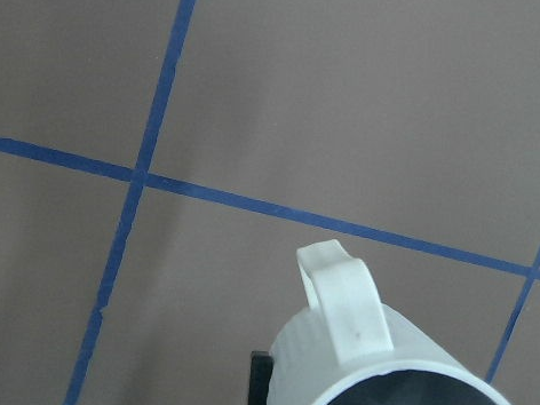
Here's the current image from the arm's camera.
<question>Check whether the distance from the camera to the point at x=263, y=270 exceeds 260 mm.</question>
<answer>Yes</answer>
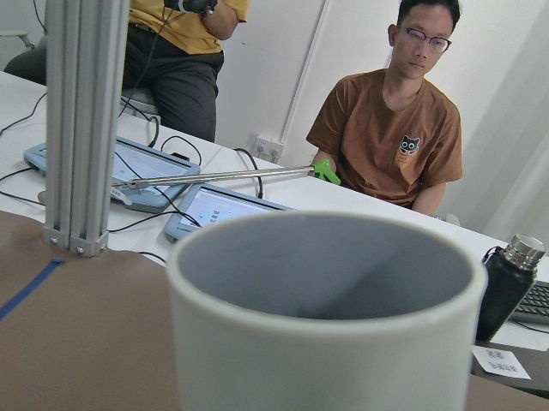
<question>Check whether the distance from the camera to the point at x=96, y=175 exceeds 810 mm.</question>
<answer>No</answer>
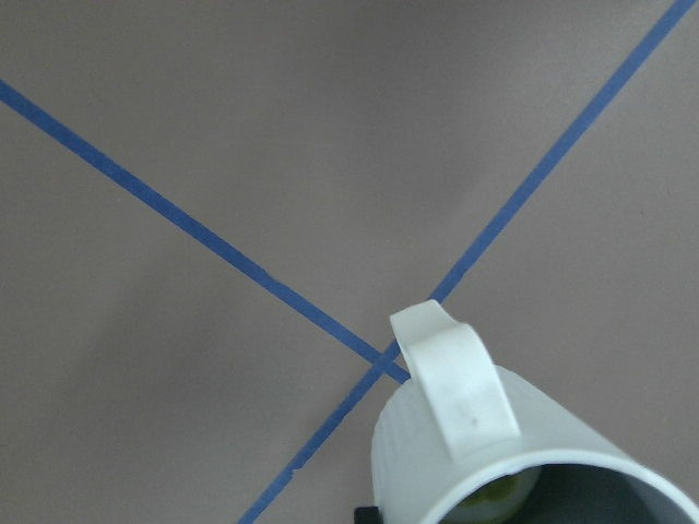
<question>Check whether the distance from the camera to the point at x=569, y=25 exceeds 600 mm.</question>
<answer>No</answer>
